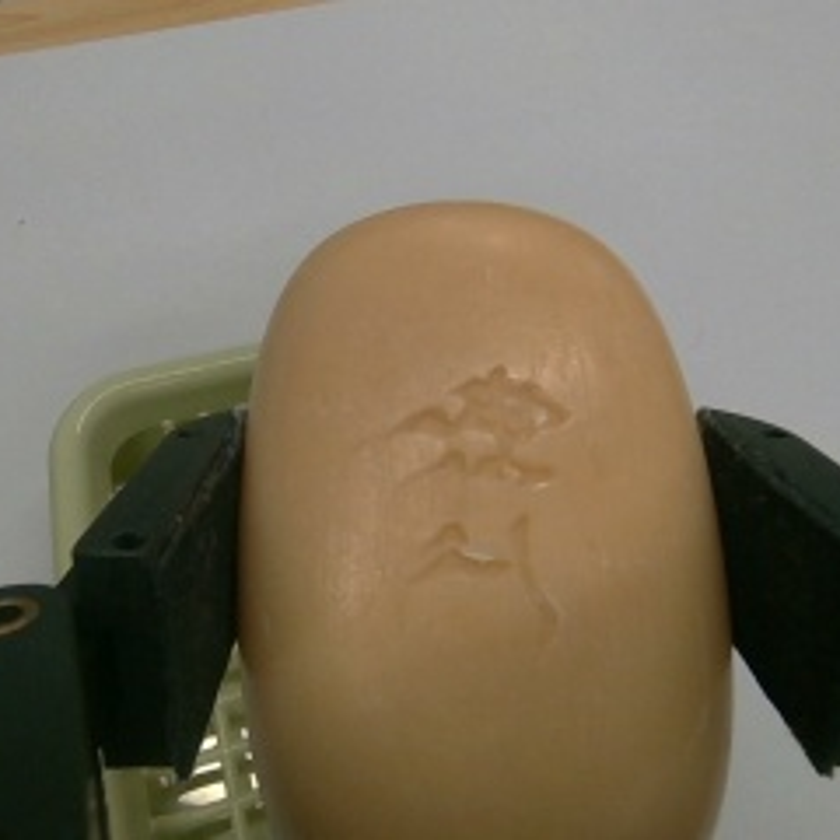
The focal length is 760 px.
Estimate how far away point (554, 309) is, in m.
0.09
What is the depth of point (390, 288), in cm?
8.9
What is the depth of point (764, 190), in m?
0.26
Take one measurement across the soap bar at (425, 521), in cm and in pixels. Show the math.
Actual span ≈ 5.2 cm
Endpoints: (243, 521), (712, 521)
Span in pixels = 712 − 243 = 469 px
